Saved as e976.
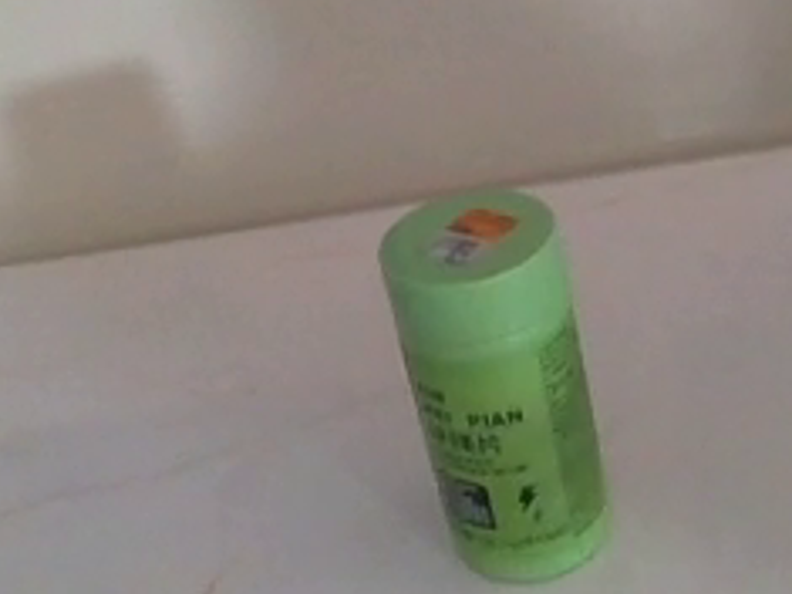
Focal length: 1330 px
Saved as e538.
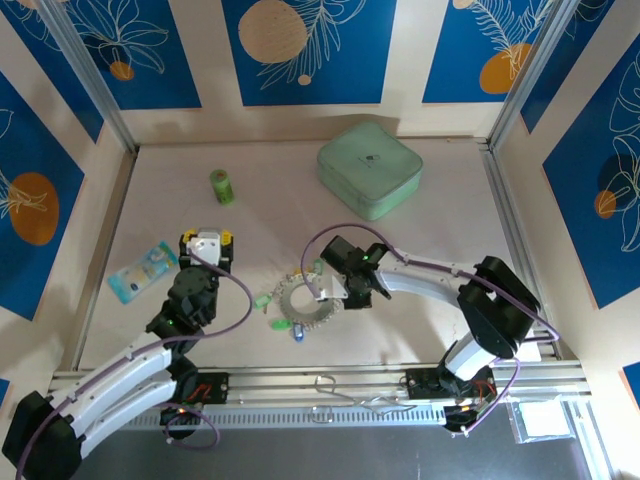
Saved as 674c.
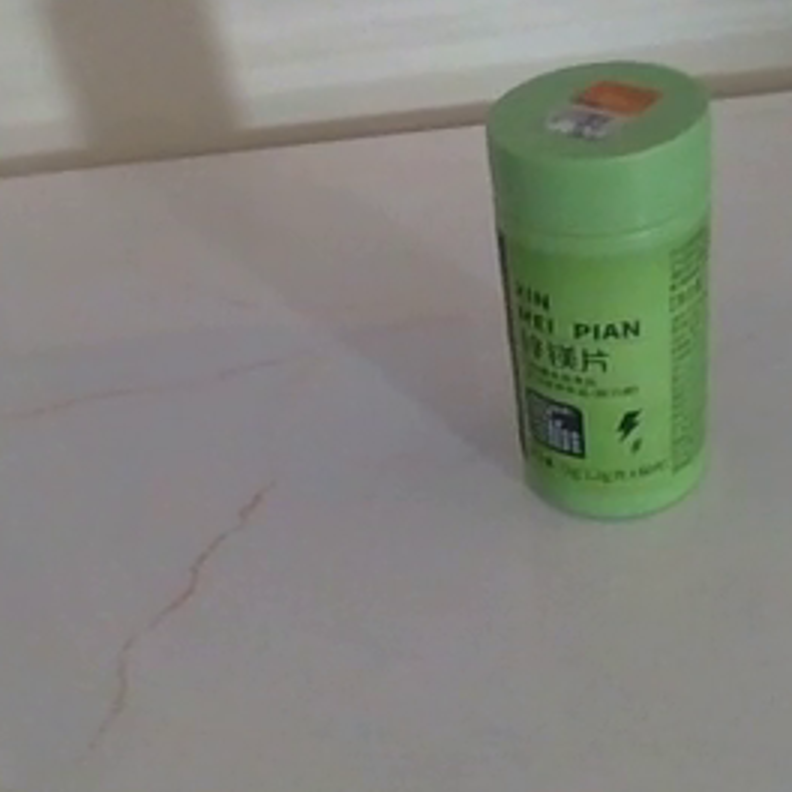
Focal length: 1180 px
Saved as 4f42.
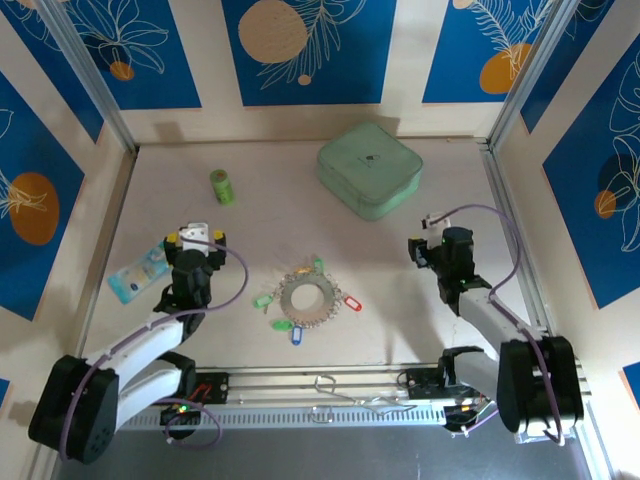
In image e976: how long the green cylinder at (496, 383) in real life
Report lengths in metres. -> That's around 0.115 metres.
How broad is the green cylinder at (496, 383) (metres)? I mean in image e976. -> I'd say 0.048 metres.
